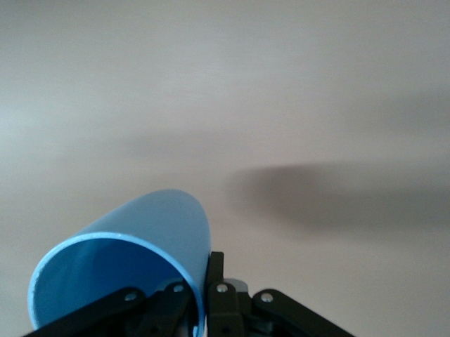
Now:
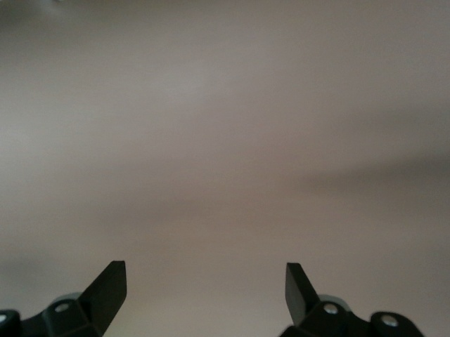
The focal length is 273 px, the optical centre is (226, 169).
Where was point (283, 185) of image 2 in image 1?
[242, 245]
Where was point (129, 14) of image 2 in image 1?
out of view
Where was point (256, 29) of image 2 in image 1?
[203, 18]
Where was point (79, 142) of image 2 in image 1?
[9, 155]
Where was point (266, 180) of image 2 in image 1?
[220, 234]
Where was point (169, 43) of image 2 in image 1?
[93, 35]
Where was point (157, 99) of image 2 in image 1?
[84, 111]
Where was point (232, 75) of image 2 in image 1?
[173, 85]
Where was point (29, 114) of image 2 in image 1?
out of view
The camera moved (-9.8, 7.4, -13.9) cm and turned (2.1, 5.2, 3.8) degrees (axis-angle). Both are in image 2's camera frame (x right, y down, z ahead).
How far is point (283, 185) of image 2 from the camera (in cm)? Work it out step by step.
Match in image 1: (242, 245)
Lens distortion: small
Without the rotation = (242, 245) rotated by (-2.1, -5.2, -3.8) degrees = (223, 255)
Shift in y = 255 - 185 = 70 px
Pixels from centre = 255 - 169 = 86 px
Depth = (focal length * move down - pixels from centre * move ahead) / shift = (273 * 7.4 - 86 * (-13.9)) / 70 = (2020.2 - (-1195.4)) / 70 = 3215.6 / 70 = 45.9 cm
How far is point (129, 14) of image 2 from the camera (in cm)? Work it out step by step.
Match in image 1: out of view, so can't triangulate
Depth: about 44.5 cm
